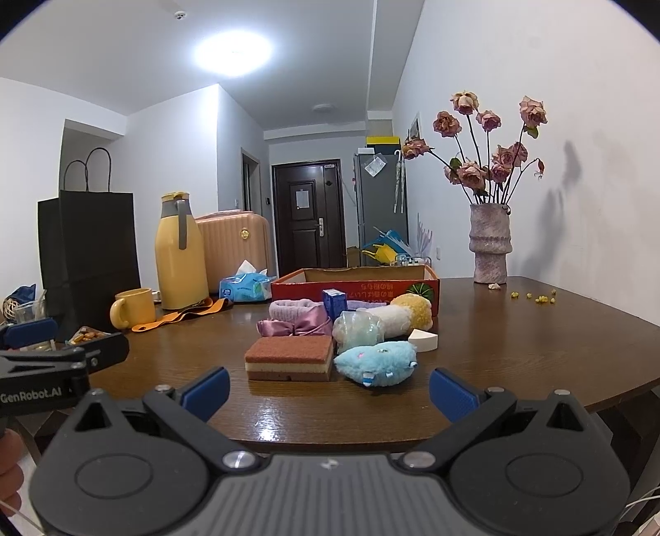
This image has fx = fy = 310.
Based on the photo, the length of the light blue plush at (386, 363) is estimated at 8.5 cm.
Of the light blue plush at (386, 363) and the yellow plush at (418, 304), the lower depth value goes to the light blue plush.
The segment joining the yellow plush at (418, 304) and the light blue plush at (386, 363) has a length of 17.4 cm.
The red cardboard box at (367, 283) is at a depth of 57.1 cm.
